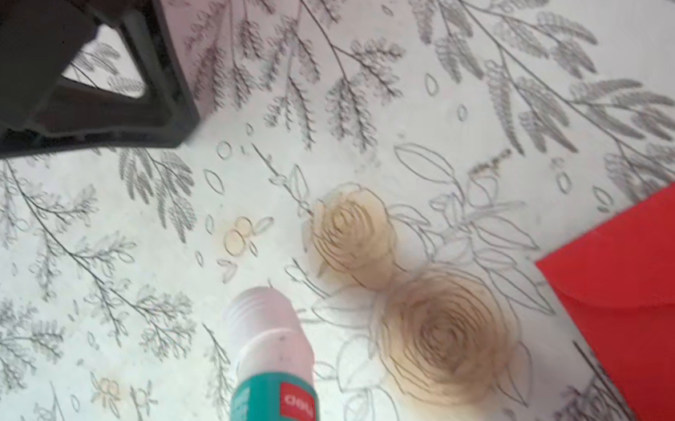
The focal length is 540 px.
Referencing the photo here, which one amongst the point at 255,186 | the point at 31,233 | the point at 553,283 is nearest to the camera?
the point at 553,283

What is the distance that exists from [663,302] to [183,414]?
0.146 metres

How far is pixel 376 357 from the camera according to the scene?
0.547 ft

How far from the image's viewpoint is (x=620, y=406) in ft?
0.491

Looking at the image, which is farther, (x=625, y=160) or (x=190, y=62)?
(x=190, y=62)

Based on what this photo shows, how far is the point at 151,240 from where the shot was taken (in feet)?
0.628

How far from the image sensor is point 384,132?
17.4cm

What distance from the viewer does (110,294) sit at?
19.3 centimetres

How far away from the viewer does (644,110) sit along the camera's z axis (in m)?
0.156

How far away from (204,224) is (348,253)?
0.053 metres

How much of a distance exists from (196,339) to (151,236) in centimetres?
4.0

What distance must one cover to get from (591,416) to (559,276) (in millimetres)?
35

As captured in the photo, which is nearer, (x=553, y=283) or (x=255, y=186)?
(x=553, y=283)

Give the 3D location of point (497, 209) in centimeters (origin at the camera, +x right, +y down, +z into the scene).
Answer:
(4.5, 0.0, 16.3)

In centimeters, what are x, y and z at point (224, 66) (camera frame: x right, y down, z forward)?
(-4.2, -4.8, 19.1)

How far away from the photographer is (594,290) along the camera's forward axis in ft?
0.504

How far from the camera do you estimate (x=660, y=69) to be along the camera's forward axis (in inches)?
6.17

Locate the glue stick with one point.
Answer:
[272,410]
